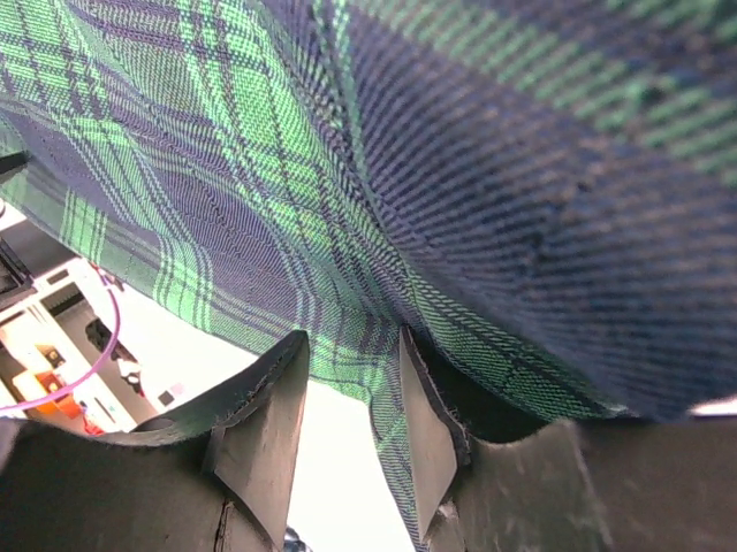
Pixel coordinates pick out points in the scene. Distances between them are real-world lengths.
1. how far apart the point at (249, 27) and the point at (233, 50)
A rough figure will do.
roughly 8 millimeters
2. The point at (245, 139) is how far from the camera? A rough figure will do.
120 millimeters or so.
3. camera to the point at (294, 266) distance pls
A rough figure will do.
Roughly 147 millimeters.
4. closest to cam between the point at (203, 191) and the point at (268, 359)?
I'd say the point at (268, 359).
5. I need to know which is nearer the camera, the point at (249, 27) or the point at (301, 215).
The point at (249, 27) is nearer.
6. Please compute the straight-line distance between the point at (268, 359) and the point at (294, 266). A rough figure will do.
Roughly 41 millimeters in a straight line.
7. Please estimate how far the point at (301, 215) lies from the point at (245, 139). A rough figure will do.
Approximately 25 millimeters.
